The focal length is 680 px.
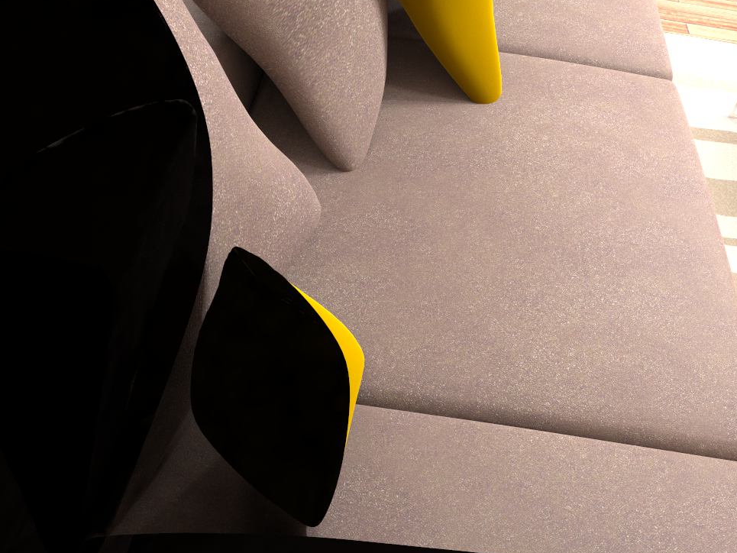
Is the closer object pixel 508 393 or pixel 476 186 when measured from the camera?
pixel 508 393

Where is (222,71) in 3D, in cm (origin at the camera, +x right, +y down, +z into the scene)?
(-22, -30, 101)

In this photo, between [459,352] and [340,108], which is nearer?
[459,352]

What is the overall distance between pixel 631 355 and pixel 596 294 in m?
0.12

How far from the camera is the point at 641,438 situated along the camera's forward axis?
1035 mm

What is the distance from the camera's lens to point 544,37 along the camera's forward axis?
5.51 ft

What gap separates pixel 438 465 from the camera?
0.95 m

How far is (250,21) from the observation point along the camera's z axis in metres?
1.10

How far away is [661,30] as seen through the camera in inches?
70.2

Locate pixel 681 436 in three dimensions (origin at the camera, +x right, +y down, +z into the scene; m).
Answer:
(0.48, 0.24, 1.03)

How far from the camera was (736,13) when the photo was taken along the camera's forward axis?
2.99 metres

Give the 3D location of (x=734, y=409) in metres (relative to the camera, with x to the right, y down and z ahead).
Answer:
(0.58, 0.21, 1.06)

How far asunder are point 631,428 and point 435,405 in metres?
0.30

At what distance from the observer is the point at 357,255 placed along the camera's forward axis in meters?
1.18

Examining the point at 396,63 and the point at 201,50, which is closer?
the point at 201,50

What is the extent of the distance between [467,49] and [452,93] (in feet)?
0.40

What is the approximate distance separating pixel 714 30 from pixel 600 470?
2.58 m

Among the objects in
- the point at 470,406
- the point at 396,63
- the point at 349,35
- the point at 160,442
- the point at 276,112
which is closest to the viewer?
the point at 160,442

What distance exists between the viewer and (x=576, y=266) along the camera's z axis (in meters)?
1.19

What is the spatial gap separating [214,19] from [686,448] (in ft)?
3.29

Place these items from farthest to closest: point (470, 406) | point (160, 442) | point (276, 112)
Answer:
point (276, 112), point (470, 406), point (160, 442)

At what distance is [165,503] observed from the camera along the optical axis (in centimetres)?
90

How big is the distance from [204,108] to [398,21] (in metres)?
0.95
